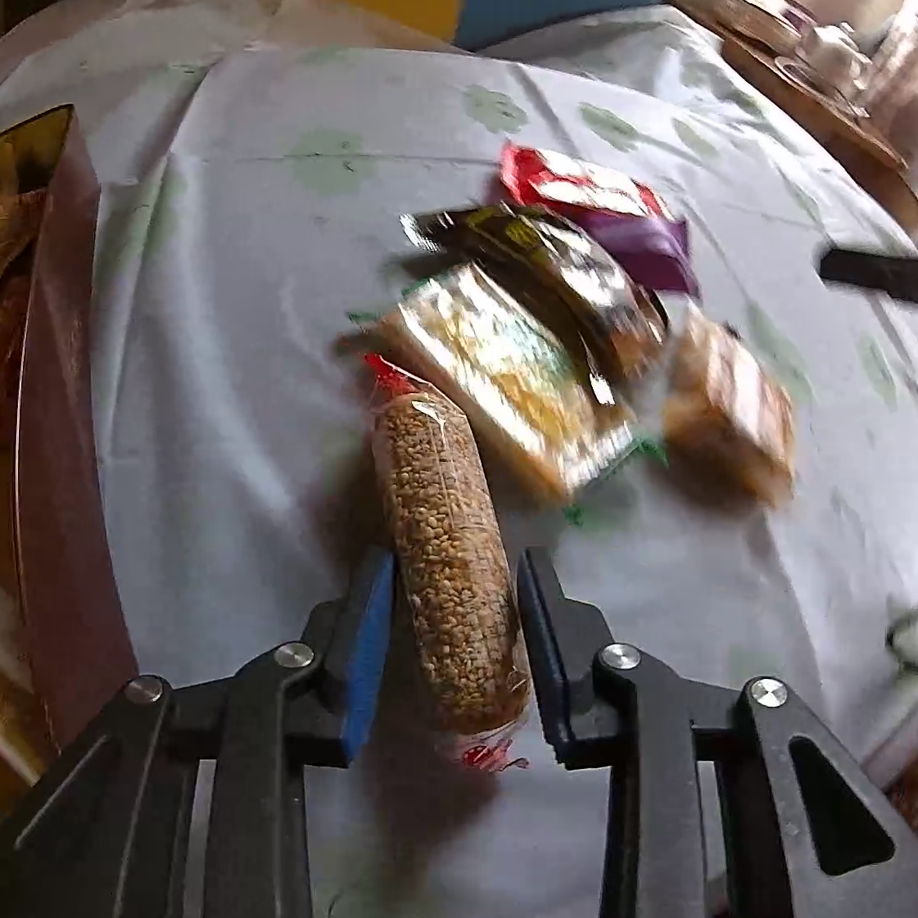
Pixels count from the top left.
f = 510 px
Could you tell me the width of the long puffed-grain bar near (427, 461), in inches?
0.9 in.
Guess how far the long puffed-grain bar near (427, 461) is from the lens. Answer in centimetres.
12.3 cm.
